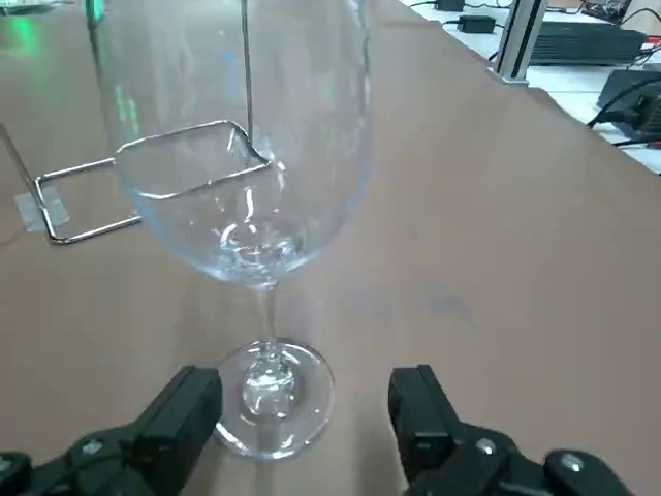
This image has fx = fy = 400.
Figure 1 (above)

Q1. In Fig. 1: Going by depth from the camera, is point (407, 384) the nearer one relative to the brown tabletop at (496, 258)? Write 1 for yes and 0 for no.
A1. 1

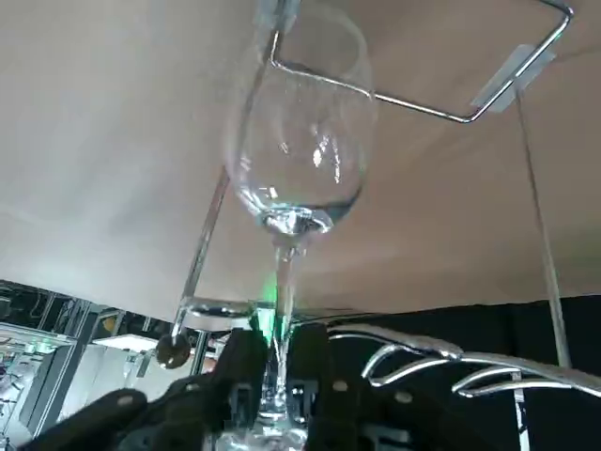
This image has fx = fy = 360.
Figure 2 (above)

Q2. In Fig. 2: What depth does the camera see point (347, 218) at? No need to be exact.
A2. Approximately 55cm.

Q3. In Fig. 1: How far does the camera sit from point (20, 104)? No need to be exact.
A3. The camera is 51cm from point (20, 104).

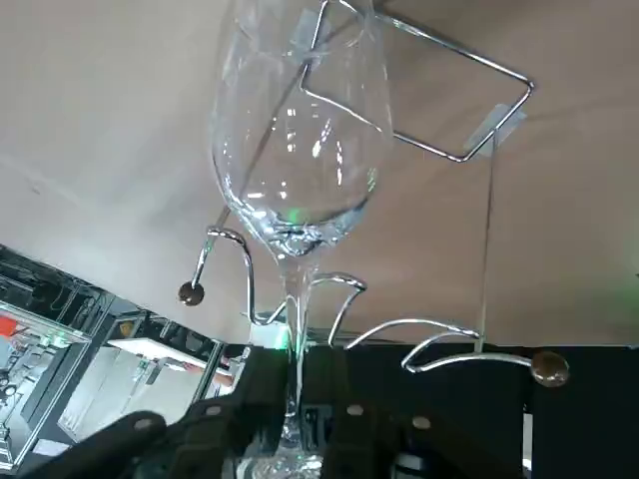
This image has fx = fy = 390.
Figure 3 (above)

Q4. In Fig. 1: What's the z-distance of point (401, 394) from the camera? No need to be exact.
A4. I'd say 12cm.

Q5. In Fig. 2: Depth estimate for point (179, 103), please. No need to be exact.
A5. The depth is 38cm.

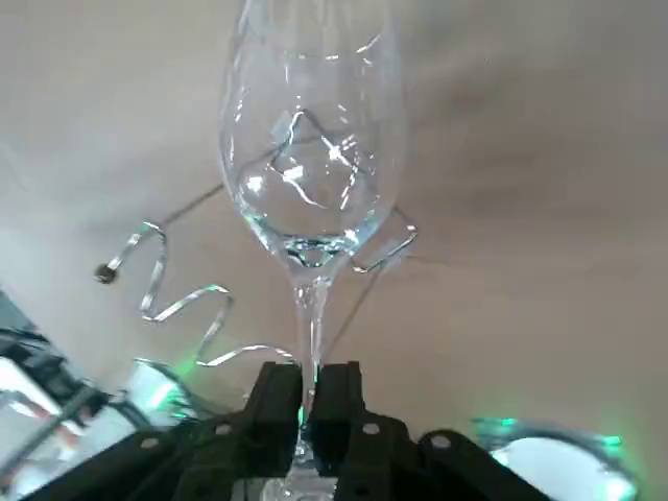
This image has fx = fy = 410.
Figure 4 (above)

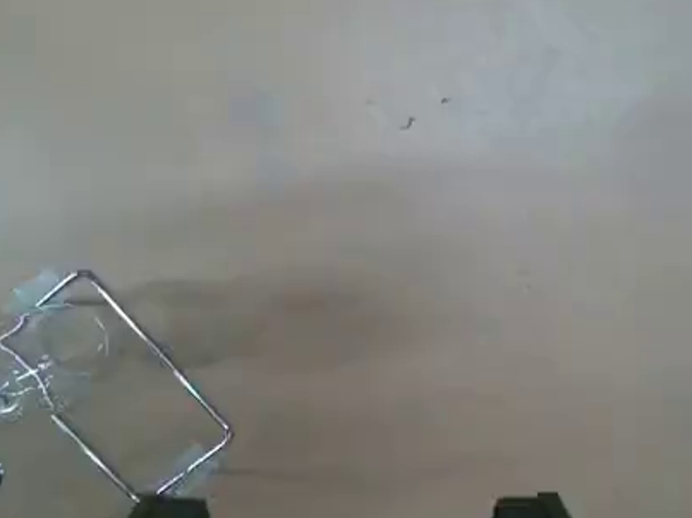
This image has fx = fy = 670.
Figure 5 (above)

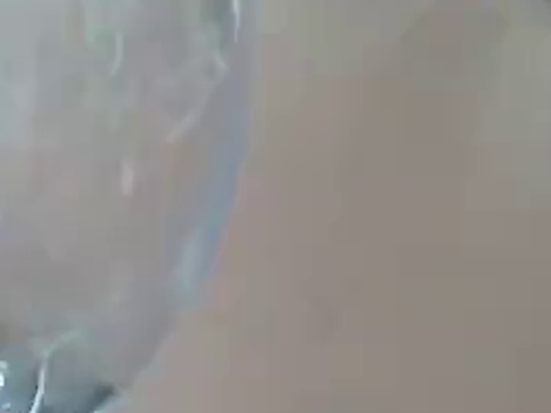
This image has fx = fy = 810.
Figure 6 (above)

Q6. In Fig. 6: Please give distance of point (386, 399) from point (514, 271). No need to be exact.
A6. Approximately 10cm.

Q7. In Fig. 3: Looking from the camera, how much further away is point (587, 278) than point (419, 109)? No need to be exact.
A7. Roughly 17cm.

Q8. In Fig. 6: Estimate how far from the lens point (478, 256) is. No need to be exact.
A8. It's roughly 34cm from the lens.

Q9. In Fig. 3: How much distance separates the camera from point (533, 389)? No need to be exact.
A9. 124cm.

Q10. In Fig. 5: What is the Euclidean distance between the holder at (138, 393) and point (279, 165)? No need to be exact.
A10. Roughly 24cm in a straight line.

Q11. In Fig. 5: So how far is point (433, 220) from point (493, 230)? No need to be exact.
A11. Around 5cm, point to point.

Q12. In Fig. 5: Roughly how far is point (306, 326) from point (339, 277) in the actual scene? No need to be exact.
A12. 5cm or so.

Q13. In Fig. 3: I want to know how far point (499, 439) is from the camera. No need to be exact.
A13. Maybe 123cm.

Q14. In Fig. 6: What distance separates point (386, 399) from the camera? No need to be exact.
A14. Estimated at 26cm.

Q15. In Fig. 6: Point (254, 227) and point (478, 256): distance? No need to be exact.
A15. My estimate is 9cm.

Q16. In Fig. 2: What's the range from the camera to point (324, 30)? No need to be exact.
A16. Roughly 28cm.

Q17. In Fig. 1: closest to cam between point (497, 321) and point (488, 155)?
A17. Point (497, 321) is the nearer one.

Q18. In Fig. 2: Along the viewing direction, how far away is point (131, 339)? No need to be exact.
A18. I'd estimate 290cm.

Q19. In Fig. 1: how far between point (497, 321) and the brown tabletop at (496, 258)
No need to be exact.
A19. They're about 7cm apart.

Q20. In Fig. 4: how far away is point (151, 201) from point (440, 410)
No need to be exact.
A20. They're about 62cm apart.

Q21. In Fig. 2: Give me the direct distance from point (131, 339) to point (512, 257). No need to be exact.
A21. Around 300cm.

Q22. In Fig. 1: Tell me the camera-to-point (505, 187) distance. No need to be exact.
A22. 40cm or so.

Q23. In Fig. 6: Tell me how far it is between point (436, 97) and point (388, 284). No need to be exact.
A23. About 19cm apart.

